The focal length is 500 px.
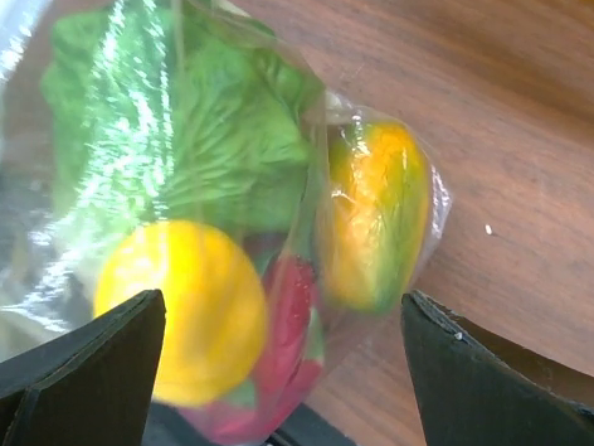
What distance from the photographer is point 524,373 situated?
0.277ft

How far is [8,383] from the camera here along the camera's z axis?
77 millimetres

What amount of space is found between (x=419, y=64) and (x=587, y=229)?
0.14 meters

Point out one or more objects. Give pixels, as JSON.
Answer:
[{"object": "bag", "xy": [123, 183]}]

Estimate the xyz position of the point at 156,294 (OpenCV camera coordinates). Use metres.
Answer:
(-0.041, 0.021, 0.144)

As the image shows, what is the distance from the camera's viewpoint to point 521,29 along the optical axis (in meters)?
0.30

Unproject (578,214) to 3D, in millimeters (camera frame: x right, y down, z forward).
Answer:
(164, -5, 291)

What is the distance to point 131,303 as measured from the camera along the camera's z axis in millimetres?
130

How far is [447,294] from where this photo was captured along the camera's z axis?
30.8 centimetres

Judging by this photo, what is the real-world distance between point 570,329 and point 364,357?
123 millimetres

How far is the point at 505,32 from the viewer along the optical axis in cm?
30.1

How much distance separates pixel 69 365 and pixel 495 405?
0.245ft

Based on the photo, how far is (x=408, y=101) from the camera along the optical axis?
31.4 centimetres

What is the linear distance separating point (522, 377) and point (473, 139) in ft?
0.81

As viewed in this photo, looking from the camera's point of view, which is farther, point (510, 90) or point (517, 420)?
point (510, 90)

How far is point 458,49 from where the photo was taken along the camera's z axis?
307mm

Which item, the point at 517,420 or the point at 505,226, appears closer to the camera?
the point at 517,420

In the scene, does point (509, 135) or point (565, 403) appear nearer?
point (565, 403)
